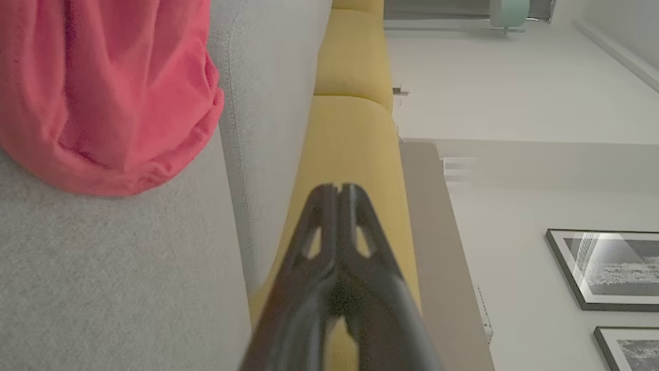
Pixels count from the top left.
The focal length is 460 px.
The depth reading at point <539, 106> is 8 feet.
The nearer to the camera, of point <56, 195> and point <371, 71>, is point <56, 195>.
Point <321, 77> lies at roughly 6 feet from the camera.
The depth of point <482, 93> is 9 feet.
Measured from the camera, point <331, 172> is 4 feet away.
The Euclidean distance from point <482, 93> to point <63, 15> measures 9 feet.
